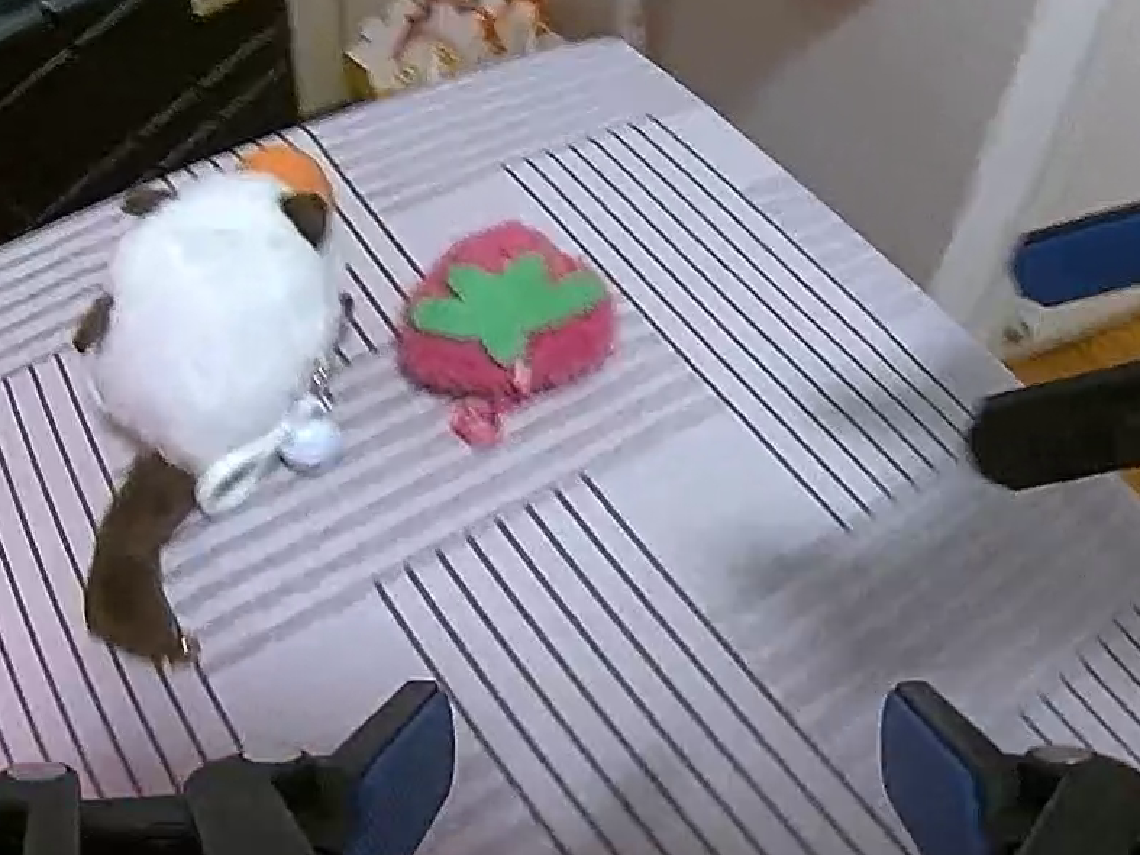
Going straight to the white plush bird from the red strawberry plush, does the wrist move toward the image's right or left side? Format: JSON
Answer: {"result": "left"}
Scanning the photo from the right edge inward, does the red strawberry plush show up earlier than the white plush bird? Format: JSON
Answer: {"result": "yes"}
